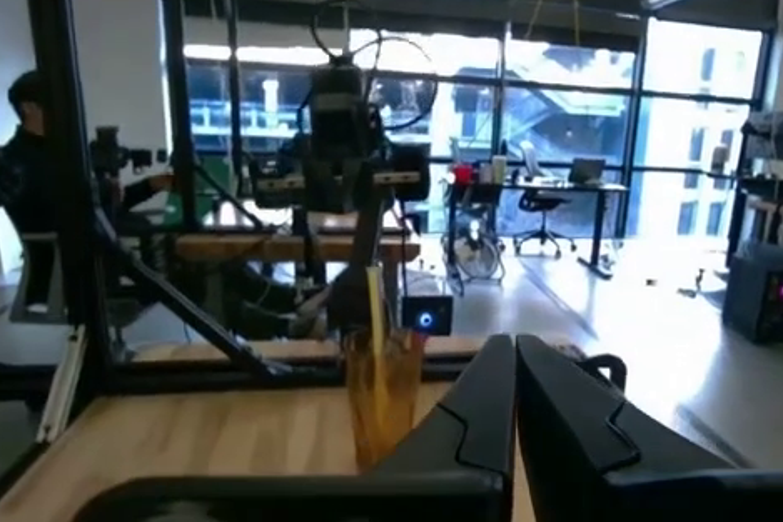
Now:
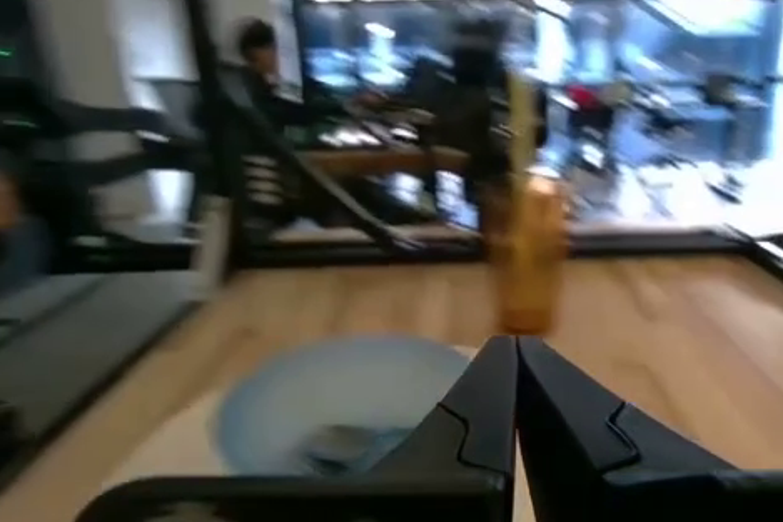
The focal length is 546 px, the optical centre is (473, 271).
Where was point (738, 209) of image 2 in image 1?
[607, 284]
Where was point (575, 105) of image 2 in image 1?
[460, 183]
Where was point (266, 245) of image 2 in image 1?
[124, 369]
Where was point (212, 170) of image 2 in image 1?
[73, 297]
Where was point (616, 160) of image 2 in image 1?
[500, 236]
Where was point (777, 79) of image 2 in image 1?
[638, 168]
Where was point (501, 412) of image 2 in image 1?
on the gripper
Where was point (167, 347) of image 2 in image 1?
[5, 503]
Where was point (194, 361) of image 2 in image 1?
[36, 519]
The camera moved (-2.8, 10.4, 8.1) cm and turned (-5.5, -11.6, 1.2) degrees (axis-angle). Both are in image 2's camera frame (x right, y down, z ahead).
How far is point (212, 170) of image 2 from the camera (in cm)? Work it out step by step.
In image 1: (73, 297)
Lens distortion: small
Corrected for the turn = (73, 297) rotated by (5.5, 11.6, -1.2) degrees = (223, 251)
Parallax in y = 251 - 170 = 81 px
Pixels from centre = 251 - 271 = -20 px
Depth = (focal length * move down - pixels from centre * move ahead) / parallax = (546 * 10.4 - (-20) * 8.1) / 81 = (5678.4 - (-162)) / 81 = 5840.4 / 81 = 72.1 cm
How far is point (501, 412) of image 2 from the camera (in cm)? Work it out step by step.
In image 1: it moves with the camera, so can't triangulate
Depth by eye ~ 7.3 cm
